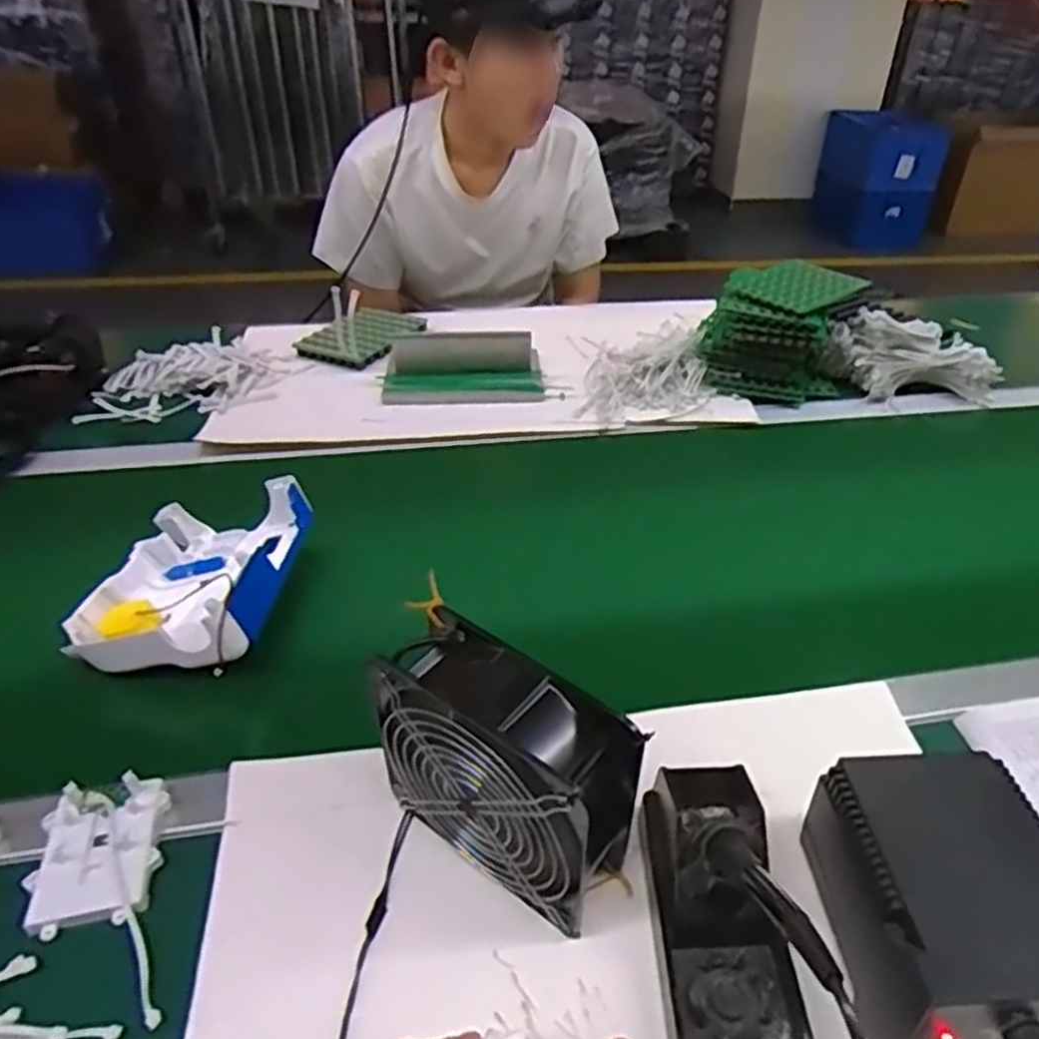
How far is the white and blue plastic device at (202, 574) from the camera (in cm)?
65.6
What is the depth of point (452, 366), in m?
0.960
